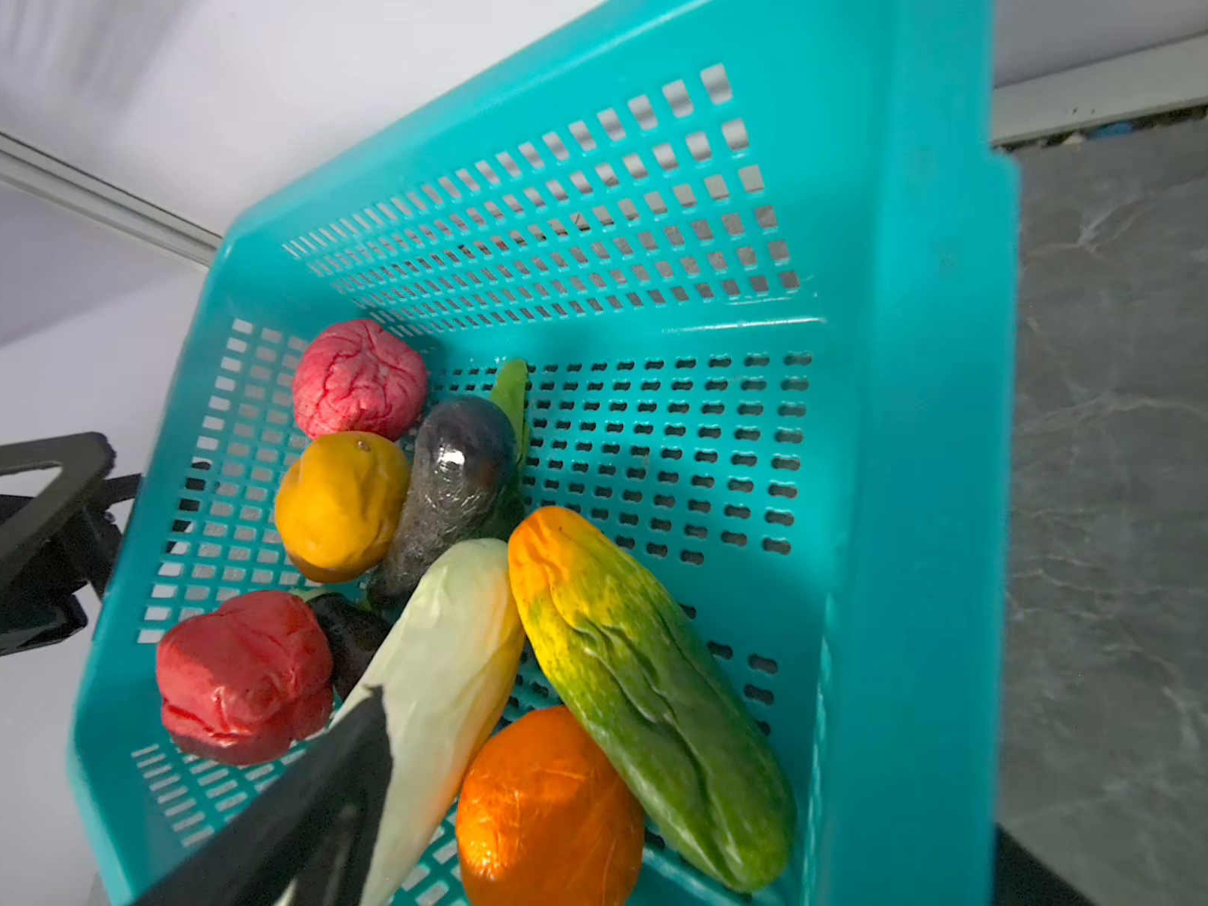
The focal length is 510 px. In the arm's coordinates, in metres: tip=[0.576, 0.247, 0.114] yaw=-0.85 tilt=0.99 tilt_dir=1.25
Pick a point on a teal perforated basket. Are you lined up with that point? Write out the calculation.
Teal perforated basket: pixel (704, 209)
Where the gripper would land if lowered straight down: (692, 704)
Gap right in the image ≈ 0.013 m
Gap up in the image ≈ 0.128 m
Image right, in the arm's axes = (cos(yaw), sin(yaw)) = (cos(-0.85), sin(-0.85)) = (0.660, -0.751)
Image up, in the arm's axes = (-sin(yaw), cos(yaw)) = (0.751, 0.660)
Move = gap right · image right + gap up · image up = 0.013 · (0.660, -0.751) + 0.128 · (0.751, 0.660) = (0.105, 0.075) m
New position = tip + move = (0.576, 0.247) + (0.105, 0.075) = (0.681, 0.322) m
Length of the move = √(0.105² + 0.075²) = 0.129 m
Lined up (within 0.02 m)? 0.129 ≥ 0.02, so no
